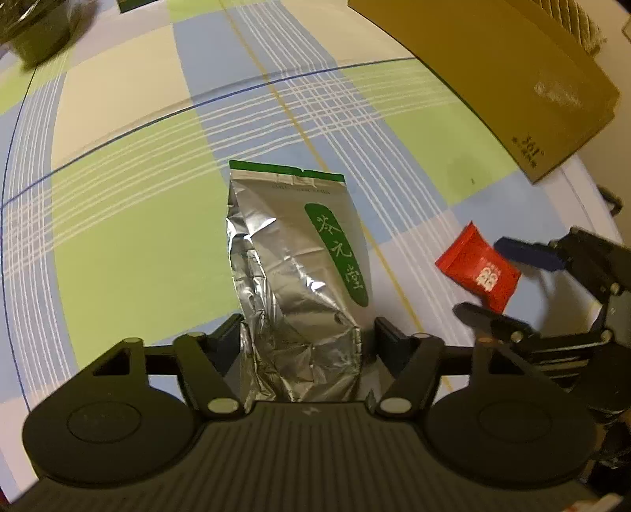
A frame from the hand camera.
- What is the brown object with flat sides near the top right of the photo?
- It is a cardboard box.
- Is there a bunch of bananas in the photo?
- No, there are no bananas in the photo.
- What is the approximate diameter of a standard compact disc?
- About 12 centimetres
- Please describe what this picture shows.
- A black gripper is positioned around a silver foil pouch on a table covered with a checked cloth, with a small red packet, a cardboard box and another black gripper nearby.
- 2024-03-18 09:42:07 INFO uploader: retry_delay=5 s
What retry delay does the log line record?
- 5 s
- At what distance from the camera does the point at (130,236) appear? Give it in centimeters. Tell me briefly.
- I'd say 17.4 centimeters.
